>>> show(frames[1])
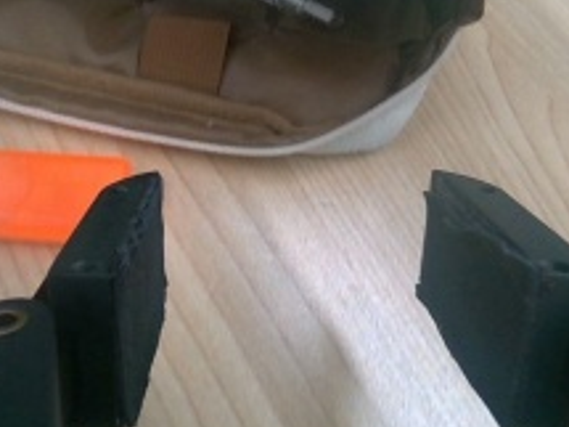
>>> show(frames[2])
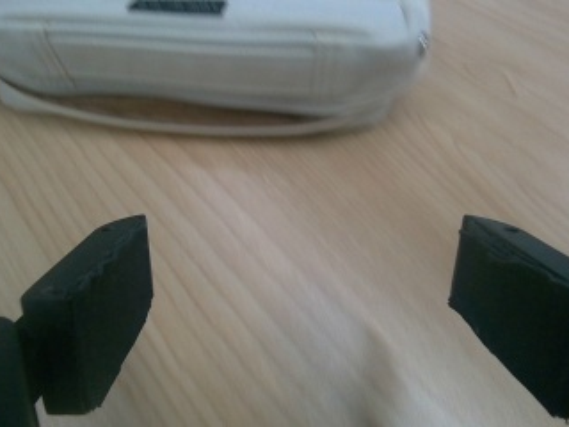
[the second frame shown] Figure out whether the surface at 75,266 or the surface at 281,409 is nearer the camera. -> the surface at 75,266
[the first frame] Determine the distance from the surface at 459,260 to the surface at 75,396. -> approx. 5.8 cm
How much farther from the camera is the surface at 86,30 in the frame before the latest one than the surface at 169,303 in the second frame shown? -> 3.4 cm
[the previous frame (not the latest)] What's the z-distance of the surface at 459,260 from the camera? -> approx. 9.0 cm
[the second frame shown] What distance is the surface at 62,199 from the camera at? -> approx. 16.7 cm
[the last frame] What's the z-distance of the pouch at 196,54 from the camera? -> approx. 16.1 cm
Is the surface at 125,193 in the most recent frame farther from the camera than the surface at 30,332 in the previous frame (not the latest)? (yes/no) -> yes
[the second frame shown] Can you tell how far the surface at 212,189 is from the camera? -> approx. 17.1 cm
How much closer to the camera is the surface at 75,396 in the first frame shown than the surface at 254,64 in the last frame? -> 8.9 cm
